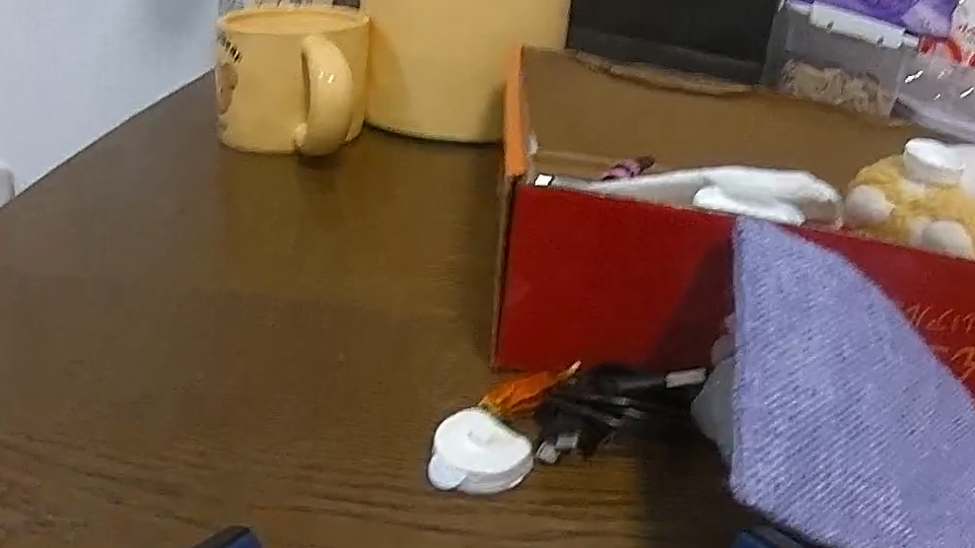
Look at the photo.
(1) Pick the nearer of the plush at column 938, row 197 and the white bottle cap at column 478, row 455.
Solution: The white bottle cap
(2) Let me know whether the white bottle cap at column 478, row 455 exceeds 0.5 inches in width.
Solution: Yes
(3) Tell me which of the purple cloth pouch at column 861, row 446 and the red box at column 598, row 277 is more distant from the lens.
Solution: The red box
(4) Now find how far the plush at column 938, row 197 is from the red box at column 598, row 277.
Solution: Approximately 7 inches
